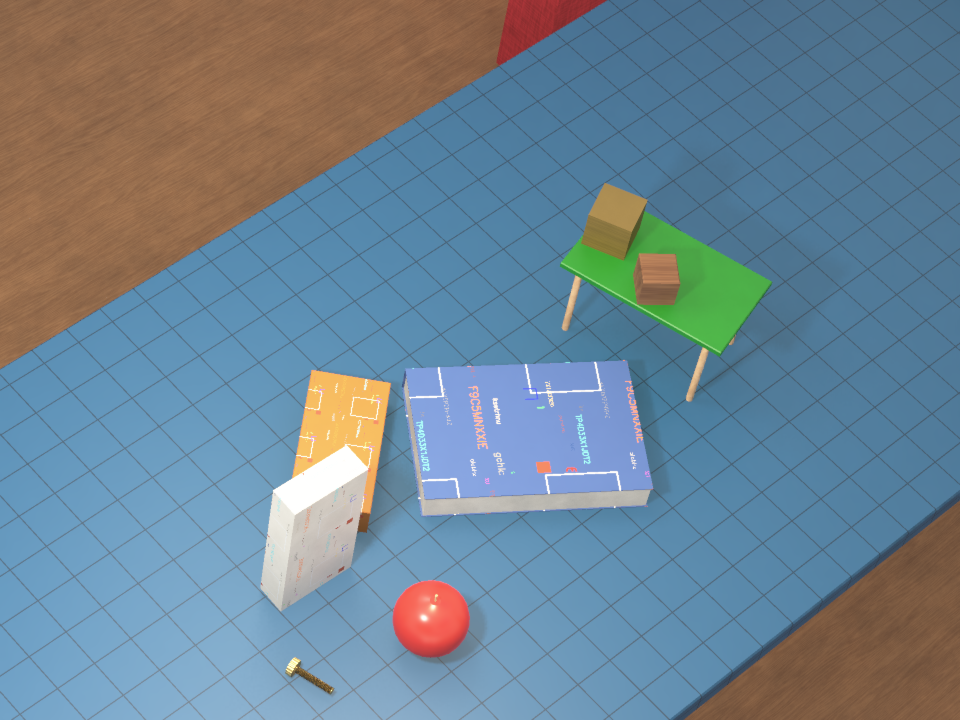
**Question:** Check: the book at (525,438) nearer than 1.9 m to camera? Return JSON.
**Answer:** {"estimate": false}

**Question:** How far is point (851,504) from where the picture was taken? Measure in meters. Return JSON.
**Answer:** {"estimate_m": 3.01}

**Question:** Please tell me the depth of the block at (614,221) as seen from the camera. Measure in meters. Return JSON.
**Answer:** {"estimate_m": 2.98}

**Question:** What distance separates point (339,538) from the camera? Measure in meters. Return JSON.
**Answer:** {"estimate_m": 2.81}

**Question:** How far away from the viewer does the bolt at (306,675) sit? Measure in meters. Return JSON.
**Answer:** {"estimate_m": 2.78}

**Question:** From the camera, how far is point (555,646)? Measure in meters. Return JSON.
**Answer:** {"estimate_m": 2.86}

